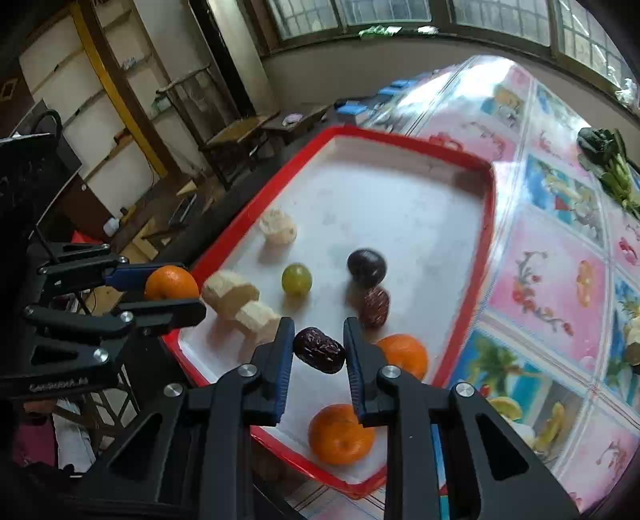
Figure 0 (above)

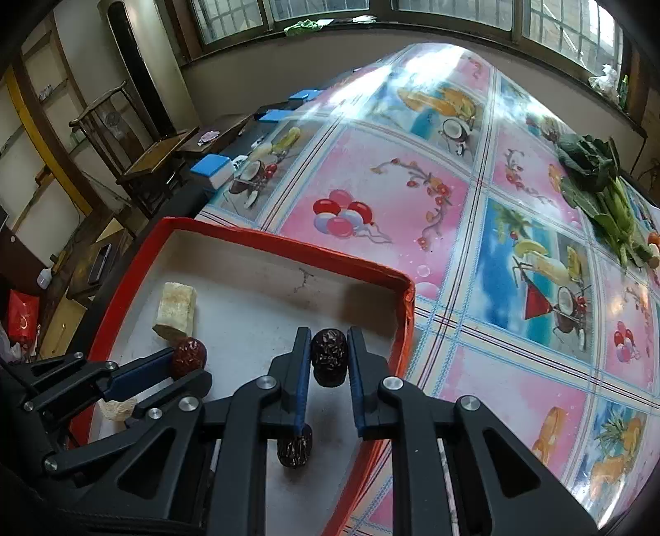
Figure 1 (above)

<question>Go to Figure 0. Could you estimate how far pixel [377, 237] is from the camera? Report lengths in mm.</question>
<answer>about 204 mm</answer>
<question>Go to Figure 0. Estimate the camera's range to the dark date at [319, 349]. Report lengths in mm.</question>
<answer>about 110 mm</answer>
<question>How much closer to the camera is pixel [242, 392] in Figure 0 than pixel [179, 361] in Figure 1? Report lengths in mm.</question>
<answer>55 mm</answer>
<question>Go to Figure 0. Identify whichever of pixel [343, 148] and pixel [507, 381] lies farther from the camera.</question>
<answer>pixel [343, 148]</answer>
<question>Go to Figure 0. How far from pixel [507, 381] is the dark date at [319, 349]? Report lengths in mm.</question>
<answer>about 132 mm</answer>
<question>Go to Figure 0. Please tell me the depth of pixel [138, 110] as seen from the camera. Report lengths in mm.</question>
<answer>about 1141 mm</answer>
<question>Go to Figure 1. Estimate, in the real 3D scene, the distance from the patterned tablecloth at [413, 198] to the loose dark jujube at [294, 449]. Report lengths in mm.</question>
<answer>about 194 mm</answer>
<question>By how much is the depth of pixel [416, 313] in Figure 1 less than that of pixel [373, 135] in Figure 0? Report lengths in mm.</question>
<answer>100 mm</answer>
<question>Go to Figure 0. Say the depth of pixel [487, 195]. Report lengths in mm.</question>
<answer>about 191 mm</answer>
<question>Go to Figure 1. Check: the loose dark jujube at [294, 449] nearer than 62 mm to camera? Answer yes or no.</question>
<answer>no</answer>
